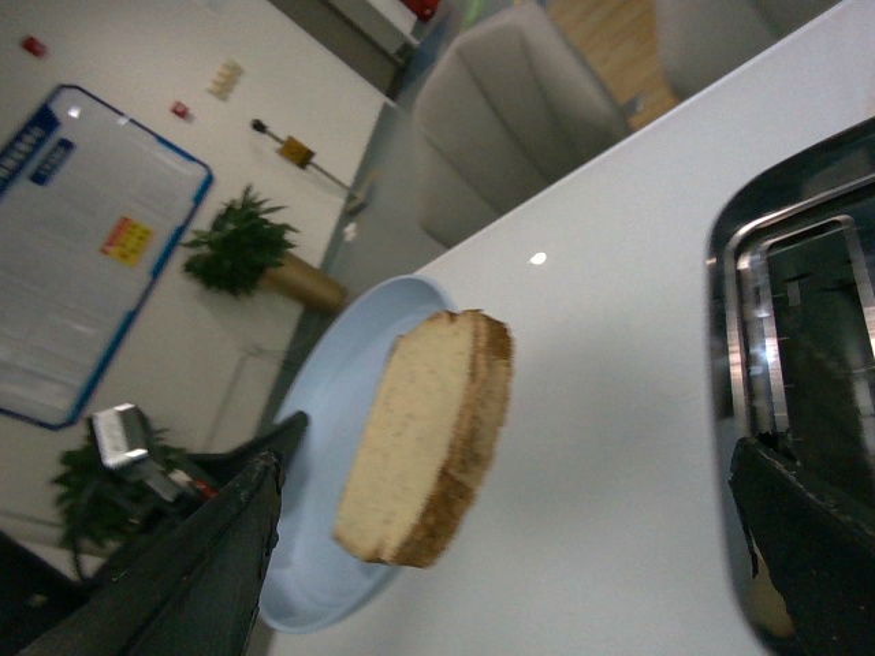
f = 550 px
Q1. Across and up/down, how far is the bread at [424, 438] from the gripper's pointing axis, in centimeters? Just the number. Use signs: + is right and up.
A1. (-1.3, -5.8)

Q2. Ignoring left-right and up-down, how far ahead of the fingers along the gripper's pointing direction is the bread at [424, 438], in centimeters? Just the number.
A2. 7.2

